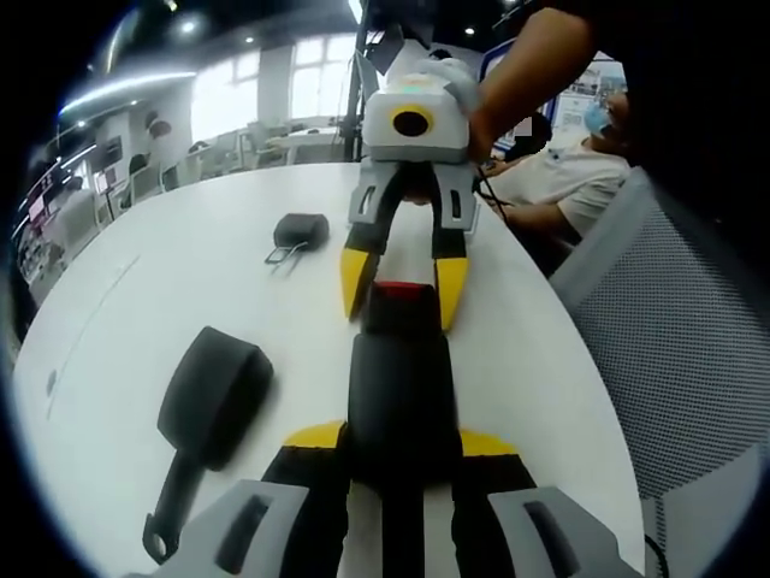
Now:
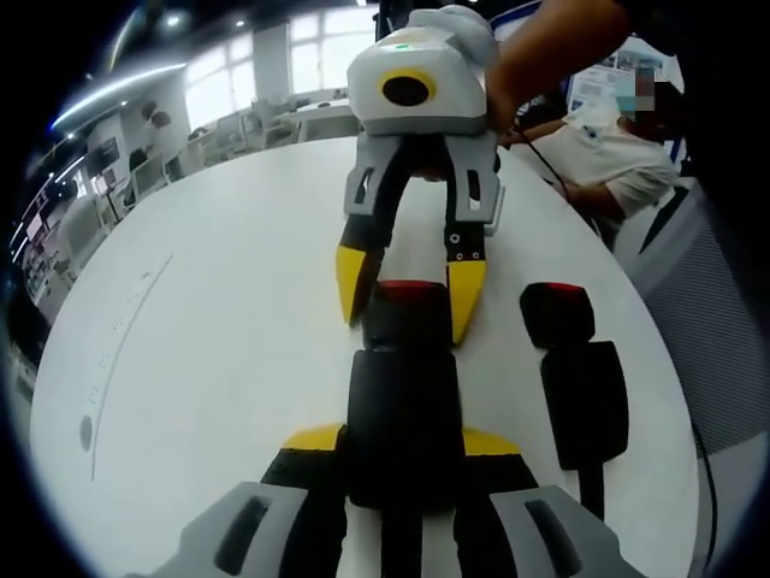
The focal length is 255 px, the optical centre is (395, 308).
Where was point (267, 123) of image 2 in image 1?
[261, 145]
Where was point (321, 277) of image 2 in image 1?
[222, 278]
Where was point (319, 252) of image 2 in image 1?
[230, 259]
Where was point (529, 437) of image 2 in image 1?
hidden
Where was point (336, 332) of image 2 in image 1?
[213, 318]
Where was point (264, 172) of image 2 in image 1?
[226, 193]
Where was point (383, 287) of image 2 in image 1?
moved
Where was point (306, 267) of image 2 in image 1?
[216, 271]
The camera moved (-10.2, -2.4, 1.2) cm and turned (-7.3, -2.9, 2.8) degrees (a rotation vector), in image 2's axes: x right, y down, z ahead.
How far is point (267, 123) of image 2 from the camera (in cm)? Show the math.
Same point in image 1: (261, 145)
Lens distortion: too large to triangulate
Depth ≈ 156.6 cm
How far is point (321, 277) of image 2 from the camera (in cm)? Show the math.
Same point in image 1: (222, 278)
Lens distortion: too large to triangulate
Depth ≈ 20.1 cm
